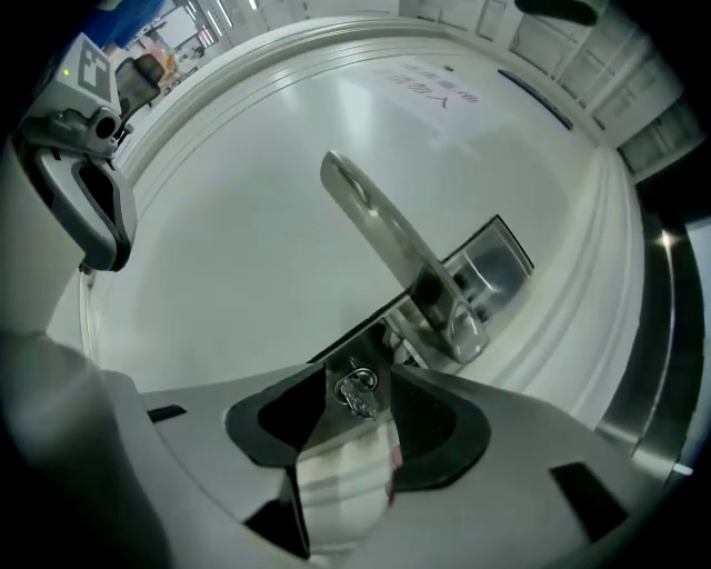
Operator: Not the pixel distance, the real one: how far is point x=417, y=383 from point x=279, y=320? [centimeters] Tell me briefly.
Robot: The distance from point x=417, y=383 to point x=279, y=320 is 12.7 centimeters.
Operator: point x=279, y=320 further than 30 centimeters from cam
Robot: no
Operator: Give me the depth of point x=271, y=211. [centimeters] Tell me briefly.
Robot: From the lens, point x=271, y=211 is about 16.0 centimeters away.
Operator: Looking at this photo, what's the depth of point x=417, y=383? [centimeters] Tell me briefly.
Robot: The range from the camera to point x=417, y=383 is 6.9 centimeters.
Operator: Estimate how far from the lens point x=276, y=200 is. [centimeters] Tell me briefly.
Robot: From the lens, point x=276, y=200 is about 16.1 centimeters away.
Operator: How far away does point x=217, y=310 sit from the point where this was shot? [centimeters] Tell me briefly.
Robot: In camera coordinates, point x=217, y=310 has a depth of 15.1 centimeters.
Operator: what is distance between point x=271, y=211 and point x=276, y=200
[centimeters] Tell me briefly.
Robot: Straight-line distance, point x=271, y=211 to point x=276, y=200: 1.4 centimeters.
